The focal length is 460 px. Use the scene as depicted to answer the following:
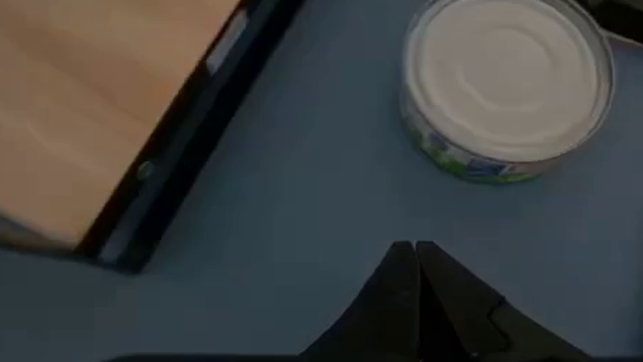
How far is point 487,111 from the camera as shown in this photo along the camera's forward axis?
168mm

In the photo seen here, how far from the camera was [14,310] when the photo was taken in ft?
0.637

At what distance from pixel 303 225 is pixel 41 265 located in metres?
0.109

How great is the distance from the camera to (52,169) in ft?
0.534

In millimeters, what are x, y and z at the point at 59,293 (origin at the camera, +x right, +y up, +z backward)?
(-105, -46, -195)

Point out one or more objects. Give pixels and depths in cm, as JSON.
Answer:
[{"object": "green label", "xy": [445, 156], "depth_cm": 18.0}]

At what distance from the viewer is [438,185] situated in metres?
0.194

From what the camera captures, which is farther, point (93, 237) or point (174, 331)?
point (174, 331)

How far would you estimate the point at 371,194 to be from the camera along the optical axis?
0.645 feet

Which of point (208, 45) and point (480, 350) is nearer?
point (480, 350)

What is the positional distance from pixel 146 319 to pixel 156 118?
0.266 ft

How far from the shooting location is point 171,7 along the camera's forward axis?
18.1 cm

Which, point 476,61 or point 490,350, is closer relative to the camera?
point 490,350

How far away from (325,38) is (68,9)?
10.7 cm

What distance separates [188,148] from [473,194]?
0.120m

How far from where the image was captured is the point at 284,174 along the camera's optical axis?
0.668 ft

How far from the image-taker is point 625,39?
20.8 cm

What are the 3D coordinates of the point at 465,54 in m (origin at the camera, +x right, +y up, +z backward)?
(0.058, 0.051, -0.177)
